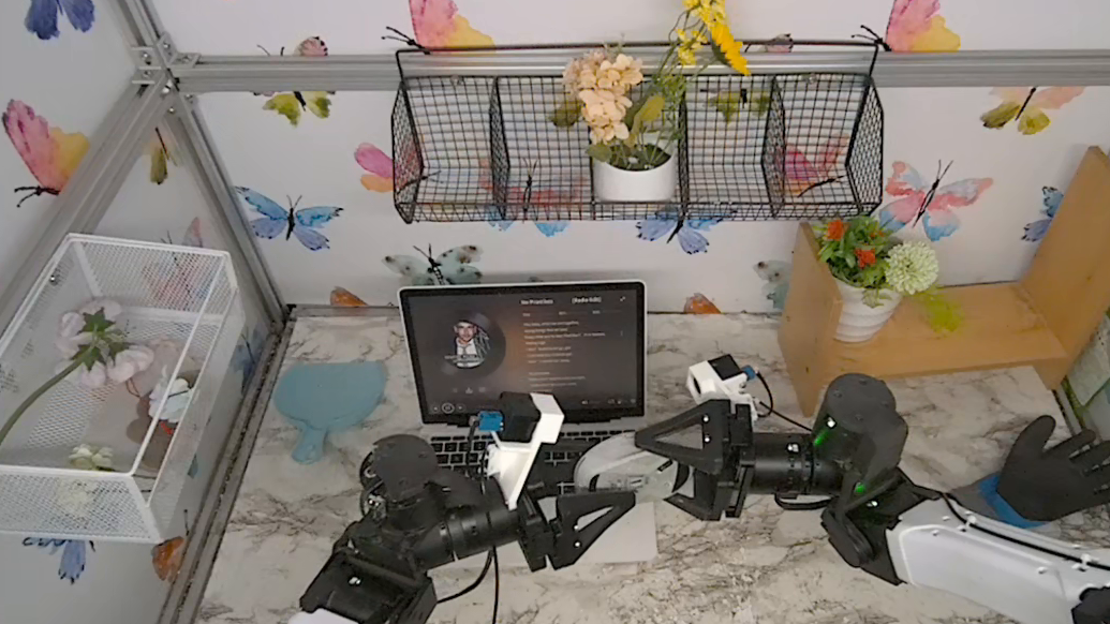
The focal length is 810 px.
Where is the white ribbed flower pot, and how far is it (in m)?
(855, 323), 1.055 m
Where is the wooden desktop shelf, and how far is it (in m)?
(923, 336), 1.094 m
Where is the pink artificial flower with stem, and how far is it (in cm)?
(92, 345), 72.4 cm
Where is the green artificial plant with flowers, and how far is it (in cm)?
(863, 251), 97.6 cm
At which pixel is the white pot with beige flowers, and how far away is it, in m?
(629, 116), 0.849 m
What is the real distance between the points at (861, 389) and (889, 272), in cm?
36.2
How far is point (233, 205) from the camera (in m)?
1.102
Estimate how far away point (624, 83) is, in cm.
83.8
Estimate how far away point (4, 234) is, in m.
0.752
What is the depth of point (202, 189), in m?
1.057
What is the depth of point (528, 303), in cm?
99.5
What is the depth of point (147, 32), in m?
0.905
